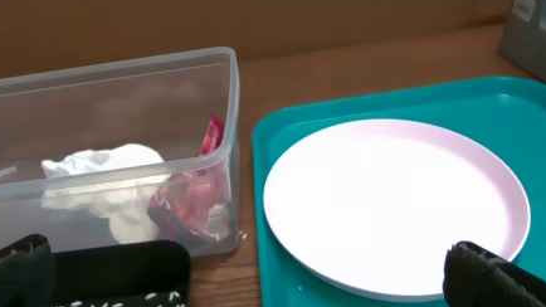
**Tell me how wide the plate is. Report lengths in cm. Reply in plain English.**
It's about 18.0 centimeters across.

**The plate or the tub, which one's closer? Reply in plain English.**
the plate

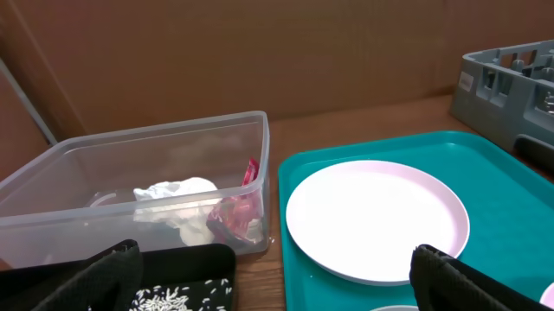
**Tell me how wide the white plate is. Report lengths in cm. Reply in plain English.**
It's about 18.0 centimeters across.

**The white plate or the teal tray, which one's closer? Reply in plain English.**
the white plate

